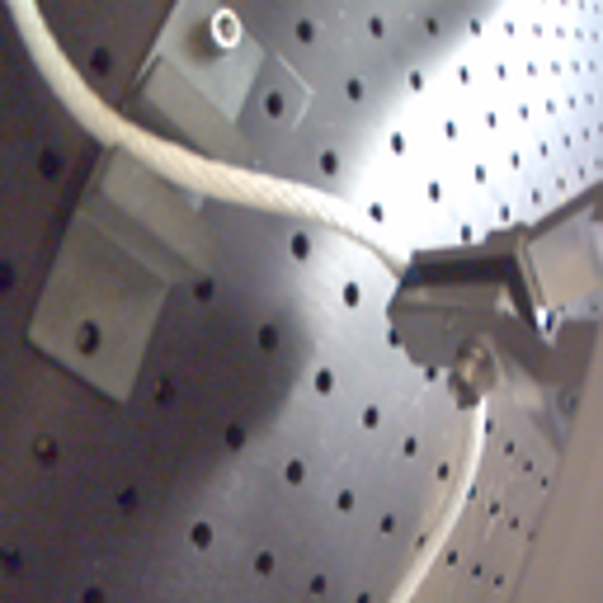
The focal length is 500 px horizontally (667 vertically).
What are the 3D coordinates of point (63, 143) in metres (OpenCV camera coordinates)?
(-0.061, -0.031, 0.112)

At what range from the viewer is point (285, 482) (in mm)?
154

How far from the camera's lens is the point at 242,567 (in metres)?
0.14

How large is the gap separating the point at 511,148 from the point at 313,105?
124 mm

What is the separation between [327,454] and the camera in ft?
0.54

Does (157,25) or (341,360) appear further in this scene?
(341,360)

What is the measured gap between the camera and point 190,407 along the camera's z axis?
0.443 ft

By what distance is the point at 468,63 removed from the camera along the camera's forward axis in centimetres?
20.9

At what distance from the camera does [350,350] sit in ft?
0.56

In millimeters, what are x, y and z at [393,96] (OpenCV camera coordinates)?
(33, -60, 180)

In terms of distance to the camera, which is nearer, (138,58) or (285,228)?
(138,58)

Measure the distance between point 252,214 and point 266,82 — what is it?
3.2 cm

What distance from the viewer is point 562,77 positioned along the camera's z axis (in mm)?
271

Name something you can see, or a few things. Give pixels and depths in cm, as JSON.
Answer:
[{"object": "folded bracket", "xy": [143, 214], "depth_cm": 9.8}]

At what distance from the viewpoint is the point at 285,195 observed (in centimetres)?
11.4

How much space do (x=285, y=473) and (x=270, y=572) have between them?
0.083ft

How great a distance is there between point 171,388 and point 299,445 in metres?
0.04
